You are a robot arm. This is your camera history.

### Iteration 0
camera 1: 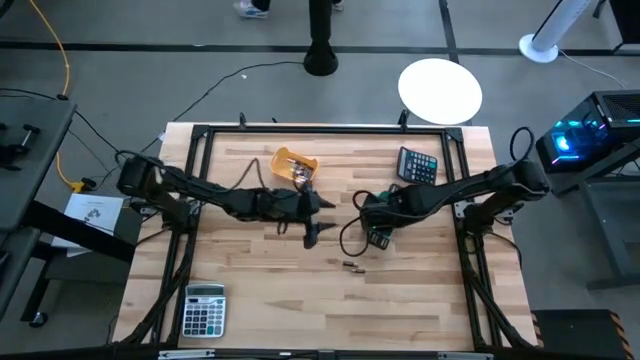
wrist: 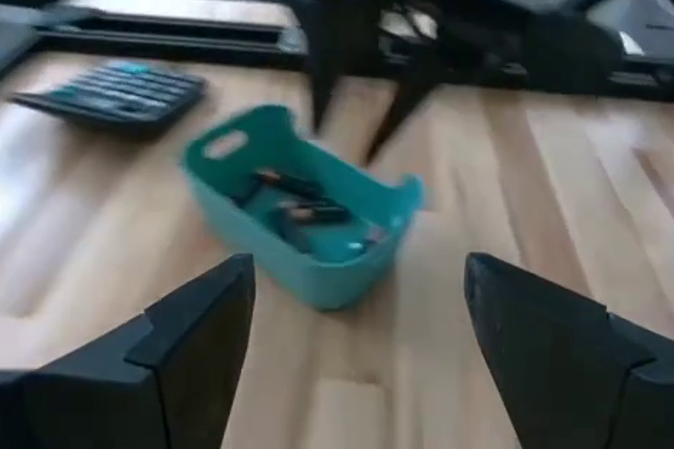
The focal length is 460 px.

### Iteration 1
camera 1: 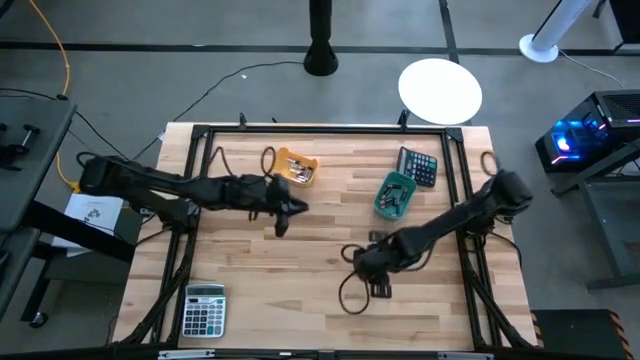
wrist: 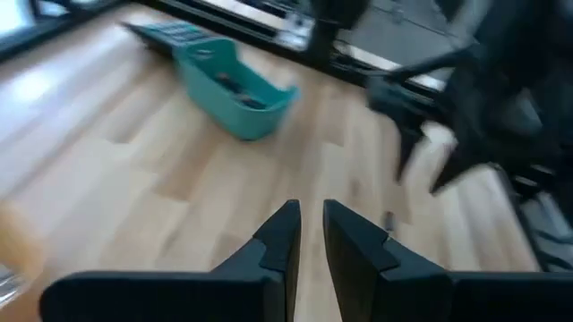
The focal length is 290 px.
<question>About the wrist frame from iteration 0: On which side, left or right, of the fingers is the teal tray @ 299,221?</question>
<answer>Left.</answer>
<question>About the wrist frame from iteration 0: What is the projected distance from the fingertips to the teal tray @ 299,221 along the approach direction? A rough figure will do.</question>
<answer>Around 22 cm to go.</answer>
